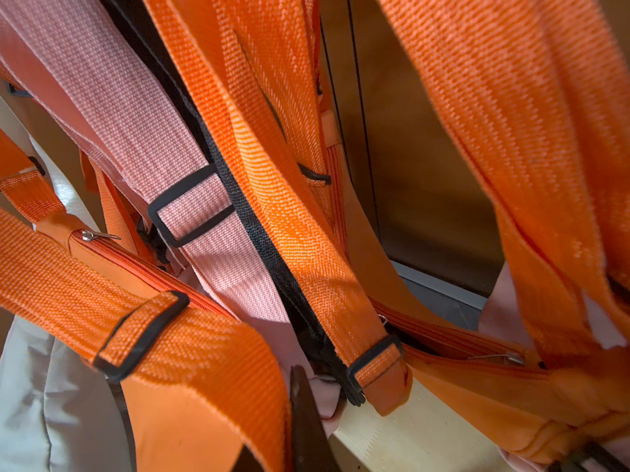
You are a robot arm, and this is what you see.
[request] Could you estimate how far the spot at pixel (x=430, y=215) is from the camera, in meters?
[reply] About 0.376 meters.
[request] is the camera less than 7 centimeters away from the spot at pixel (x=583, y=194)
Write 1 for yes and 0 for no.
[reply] 0
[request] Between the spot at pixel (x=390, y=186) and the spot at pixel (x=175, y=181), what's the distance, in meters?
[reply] About 0.323 meters.
